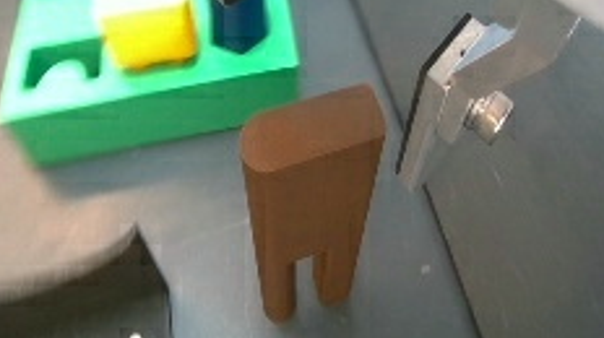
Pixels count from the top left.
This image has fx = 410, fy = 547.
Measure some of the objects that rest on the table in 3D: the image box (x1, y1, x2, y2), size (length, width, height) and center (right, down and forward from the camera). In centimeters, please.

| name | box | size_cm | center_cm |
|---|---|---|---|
| brown two-pronged block | [240, 86, 385, 322] | [6.1, 2.5, 15.1] | [0.3, 2.4, 23.7] |

